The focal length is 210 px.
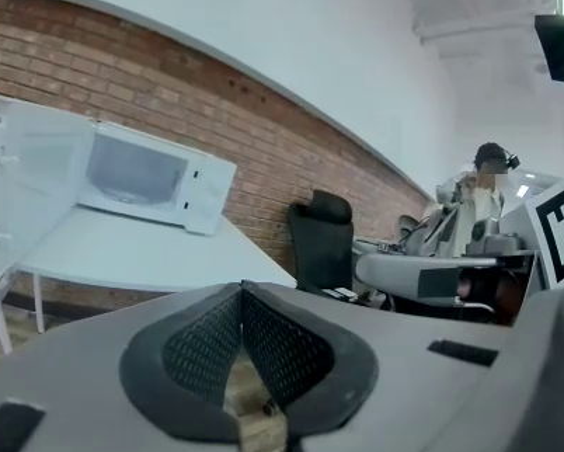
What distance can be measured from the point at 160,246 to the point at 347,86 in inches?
48.94

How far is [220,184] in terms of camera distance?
1.994 feet

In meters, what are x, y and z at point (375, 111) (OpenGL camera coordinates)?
(0.664, 0.729, -1.289)

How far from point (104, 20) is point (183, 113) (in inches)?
21.30

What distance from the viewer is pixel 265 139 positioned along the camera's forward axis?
1030mm

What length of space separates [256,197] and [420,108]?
5.923 ft

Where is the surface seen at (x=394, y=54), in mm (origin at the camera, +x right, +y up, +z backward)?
(957, 1235, -1264)

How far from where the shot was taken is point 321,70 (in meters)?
0.926

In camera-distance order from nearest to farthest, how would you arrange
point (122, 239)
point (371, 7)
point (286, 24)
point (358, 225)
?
point (122, 239)
point (286, 24)
point (371, 7)
point (358, 225)

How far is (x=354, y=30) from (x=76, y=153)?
1.539m

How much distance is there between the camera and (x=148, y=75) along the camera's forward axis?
0.594m

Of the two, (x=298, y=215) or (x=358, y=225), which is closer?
(x=298, y=215)

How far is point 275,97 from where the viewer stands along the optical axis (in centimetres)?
97.3

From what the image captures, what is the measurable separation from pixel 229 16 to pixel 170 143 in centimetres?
62.6

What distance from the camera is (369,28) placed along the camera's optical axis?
1.033 metres

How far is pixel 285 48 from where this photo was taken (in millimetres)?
764

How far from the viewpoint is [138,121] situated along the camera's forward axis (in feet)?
2.133

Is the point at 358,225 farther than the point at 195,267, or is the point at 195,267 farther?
the point at 358,225

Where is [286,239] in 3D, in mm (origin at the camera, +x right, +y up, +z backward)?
(32, -84, -1372)

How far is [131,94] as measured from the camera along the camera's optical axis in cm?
59.0

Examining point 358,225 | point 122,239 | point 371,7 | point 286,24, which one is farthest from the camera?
point 358,225

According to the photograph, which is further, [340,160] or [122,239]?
[340,160]

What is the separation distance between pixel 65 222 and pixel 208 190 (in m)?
0.393
